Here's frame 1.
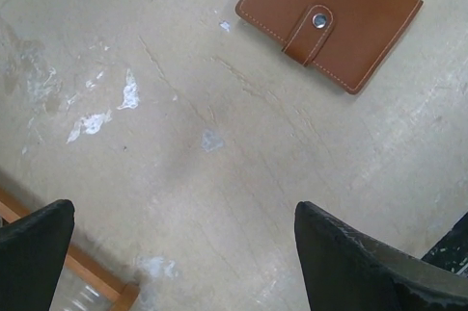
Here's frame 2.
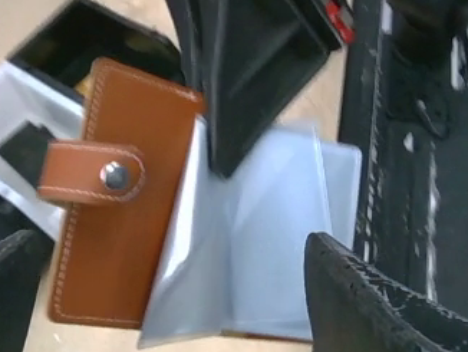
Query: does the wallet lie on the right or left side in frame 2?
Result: left
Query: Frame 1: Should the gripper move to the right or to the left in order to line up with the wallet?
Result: right
